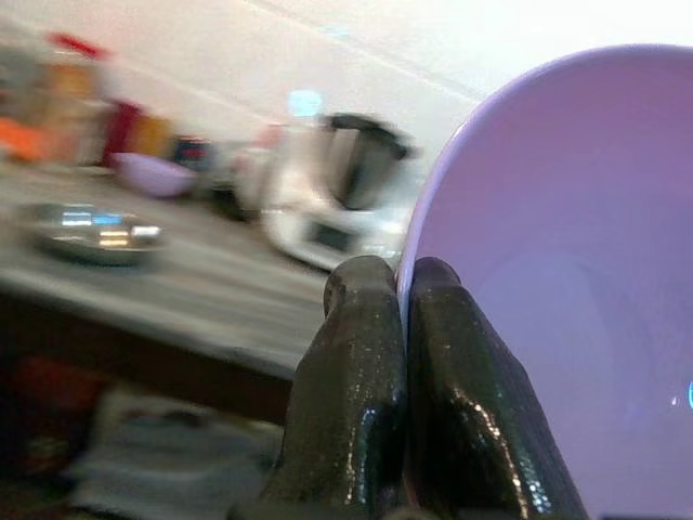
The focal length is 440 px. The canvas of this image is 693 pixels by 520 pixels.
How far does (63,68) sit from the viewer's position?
945mm

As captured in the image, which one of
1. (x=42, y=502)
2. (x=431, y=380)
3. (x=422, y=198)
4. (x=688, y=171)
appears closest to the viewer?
(x=431, y=380)

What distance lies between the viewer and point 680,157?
12.1cm

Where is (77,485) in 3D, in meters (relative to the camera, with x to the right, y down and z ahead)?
(-0.532, 0.461, 0.854)

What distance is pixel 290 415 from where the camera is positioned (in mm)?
60

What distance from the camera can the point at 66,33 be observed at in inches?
39.77

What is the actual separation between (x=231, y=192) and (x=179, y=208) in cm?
13.9

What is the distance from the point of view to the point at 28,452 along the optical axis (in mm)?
993

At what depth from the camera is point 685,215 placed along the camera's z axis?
130 millimetres

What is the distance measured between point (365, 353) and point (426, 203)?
0.036 metres

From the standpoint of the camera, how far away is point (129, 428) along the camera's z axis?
89.6 centimetres

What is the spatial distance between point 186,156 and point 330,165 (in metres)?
0.377

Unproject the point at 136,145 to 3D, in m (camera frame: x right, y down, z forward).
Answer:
(-0.477, -0.240, 0.986)

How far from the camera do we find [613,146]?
12.0 cm

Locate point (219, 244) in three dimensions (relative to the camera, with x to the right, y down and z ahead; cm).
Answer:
(-23.9, -1.4, 81.3)

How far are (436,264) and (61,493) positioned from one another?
1230 mm

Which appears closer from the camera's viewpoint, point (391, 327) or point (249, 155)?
point (391, 327)

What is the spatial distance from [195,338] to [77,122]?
74.0 cm

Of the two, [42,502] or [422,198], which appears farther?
[42,502]

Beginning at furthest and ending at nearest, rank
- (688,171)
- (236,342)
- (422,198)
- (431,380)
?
(236,342) → (688,171) → (422,198) → (431,380)

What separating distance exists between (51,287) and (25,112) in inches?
28.77

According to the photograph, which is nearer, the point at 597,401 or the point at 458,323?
the point at 458,323

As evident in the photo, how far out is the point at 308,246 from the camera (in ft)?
2.805
